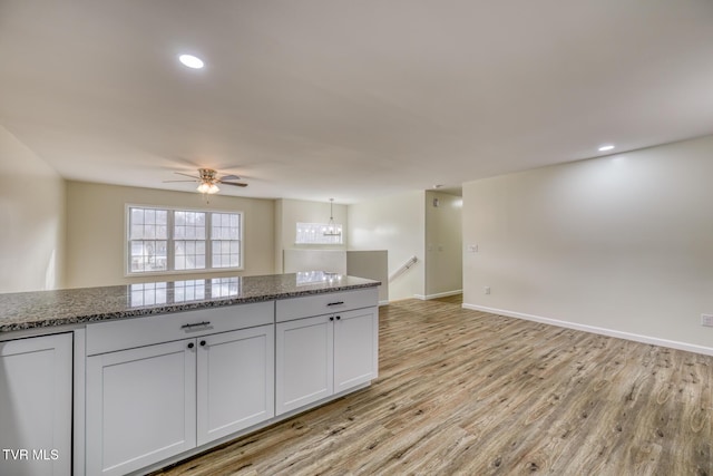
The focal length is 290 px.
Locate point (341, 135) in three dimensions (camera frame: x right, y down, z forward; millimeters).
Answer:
(-163, -1114, 3162)

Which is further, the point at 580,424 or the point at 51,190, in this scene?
the point at 51,190

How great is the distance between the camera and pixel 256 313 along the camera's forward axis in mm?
1924

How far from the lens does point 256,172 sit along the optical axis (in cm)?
482

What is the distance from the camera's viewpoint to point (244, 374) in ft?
6.14

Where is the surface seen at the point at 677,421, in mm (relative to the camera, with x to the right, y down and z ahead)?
(2293, 1312, 2076)

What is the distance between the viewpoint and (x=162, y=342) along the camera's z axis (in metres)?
1.61

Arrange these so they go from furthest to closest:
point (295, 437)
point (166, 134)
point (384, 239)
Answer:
point (384, 239)
point (166, 134)
point (295, 437)

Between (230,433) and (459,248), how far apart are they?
651 cm

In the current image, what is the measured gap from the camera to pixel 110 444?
1.48 metres

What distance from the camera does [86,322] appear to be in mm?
1422

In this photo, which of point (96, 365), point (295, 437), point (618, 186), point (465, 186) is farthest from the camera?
point (465, 186)

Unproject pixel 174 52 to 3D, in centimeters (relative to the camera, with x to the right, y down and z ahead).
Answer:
(-111, -113, 178)

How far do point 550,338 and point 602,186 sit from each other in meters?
2.18

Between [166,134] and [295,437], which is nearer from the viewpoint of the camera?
[295,437]

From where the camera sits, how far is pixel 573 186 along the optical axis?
13.9 feet

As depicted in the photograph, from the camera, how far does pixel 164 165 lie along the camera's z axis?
435 cm

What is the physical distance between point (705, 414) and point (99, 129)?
5.79 m

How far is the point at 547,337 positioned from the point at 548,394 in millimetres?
1701

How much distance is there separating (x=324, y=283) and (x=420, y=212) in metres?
4.57

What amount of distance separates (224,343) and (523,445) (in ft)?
6.53

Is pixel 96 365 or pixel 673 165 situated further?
pixel 673 165

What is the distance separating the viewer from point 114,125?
285cm
